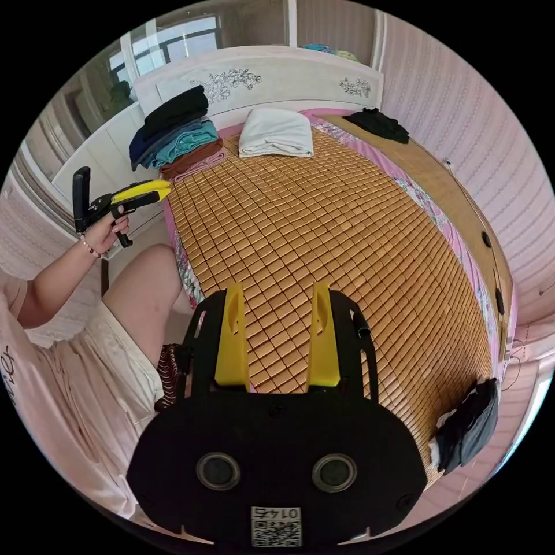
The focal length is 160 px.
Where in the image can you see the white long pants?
[276,133]

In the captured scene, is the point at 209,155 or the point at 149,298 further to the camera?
the point at 209,155

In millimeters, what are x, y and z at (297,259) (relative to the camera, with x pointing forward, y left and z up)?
(360, -41, 57)

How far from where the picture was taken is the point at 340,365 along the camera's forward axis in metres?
0.063

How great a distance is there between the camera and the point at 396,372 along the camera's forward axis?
27.8 cm

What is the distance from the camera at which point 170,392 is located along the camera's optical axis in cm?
27.6

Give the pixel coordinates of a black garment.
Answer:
(378,124)

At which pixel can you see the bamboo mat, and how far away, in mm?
(324, 231), 385 mm

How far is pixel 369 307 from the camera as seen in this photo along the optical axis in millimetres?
329

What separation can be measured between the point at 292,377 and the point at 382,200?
0.577 m

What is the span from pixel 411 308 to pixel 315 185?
438 mm

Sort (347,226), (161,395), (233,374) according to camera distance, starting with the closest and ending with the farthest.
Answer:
(233,374)
(161,395)
(347,226)

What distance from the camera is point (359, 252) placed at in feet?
1.224

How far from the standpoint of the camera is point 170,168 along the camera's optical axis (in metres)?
0.398

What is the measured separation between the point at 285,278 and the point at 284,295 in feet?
0.126

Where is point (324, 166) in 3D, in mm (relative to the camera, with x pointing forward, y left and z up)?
(474, -161, 421)

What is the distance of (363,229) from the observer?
39.5 centimetres

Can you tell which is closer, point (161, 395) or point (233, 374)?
point (233, 374)

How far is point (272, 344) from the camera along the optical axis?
302 millimetres

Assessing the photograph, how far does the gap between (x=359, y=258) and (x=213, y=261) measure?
34.8 cm
